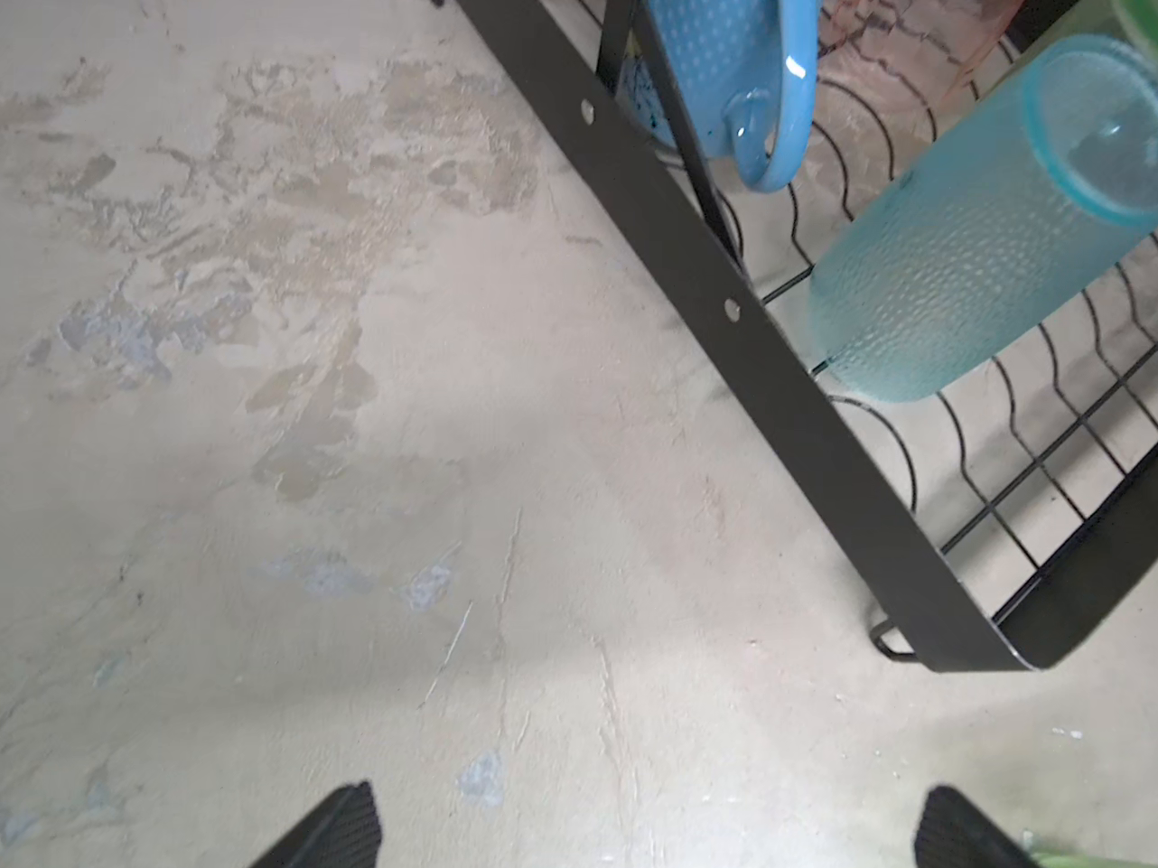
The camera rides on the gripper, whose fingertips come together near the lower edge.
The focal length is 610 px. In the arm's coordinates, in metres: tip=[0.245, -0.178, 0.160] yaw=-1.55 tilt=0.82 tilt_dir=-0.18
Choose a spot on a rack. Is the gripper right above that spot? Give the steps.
Rack: pixel (805, 419)
Spot straight below the gripper: (570, 751)
Offset right in the picture ≈ 0.076 m
Offset up in the picture ≈ 0.107 m
Picture right, in the arm's axes = (cos(yaw), sin(yaw)) = (cos(-1.55), sin(-1.55)) = (0.021, -1.000)
Picture up, in the arm's axes = (-sin(yaw), cos(yaw)) = (1.000, 0.021)
Move = offset right × picture right + offset up × picture up = 0.076 × (0.021, -1.000) + 0.107 × (1.000, 0.021) = (0.109, -0.074) m
Goal = tip + move = (0.245, -0.178) + (0.109, -0.074) = (0.354, -0.252) m
Distance to move = √(0.109² + (-0.074)²) = 0.132 m
Lined up (within 0.02 m)? 0.132 ≥ 0.02, so no
